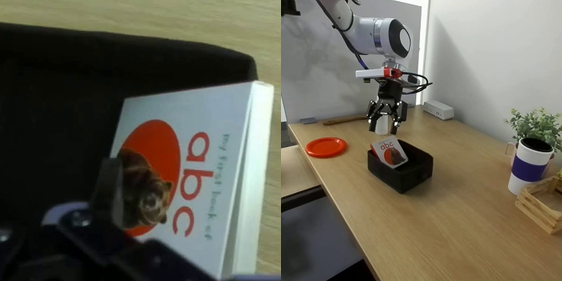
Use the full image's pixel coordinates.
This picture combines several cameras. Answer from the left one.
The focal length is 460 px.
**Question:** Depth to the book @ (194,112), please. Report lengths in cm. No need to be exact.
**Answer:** The camera is separated from the book @ (194,112) by 21 centimeters.

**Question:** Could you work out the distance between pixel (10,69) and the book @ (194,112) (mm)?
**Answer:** The distance from pixel (10,69) to the book @ (194,112) is 140 millimeters.

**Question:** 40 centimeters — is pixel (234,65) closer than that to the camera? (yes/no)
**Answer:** Yes

